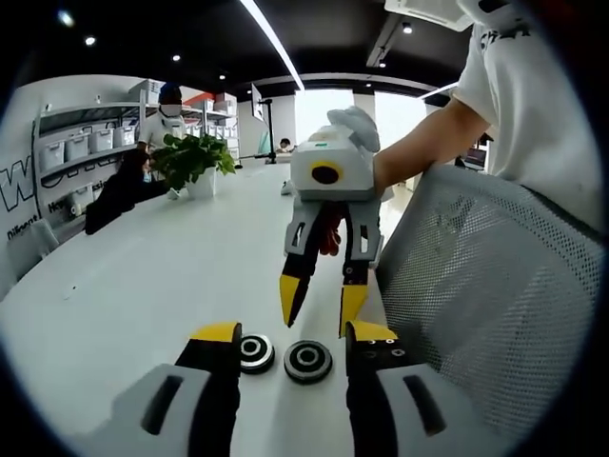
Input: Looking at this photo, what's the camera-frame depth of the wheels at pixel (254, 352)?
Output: 6.2 in
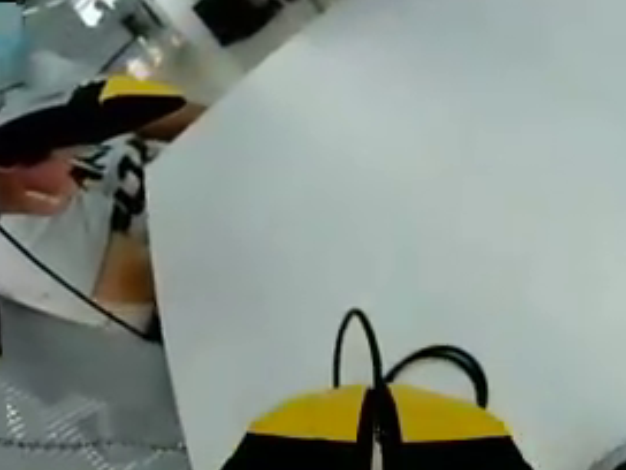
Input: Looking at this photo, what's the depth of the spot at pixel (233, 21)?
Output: 117.4 in
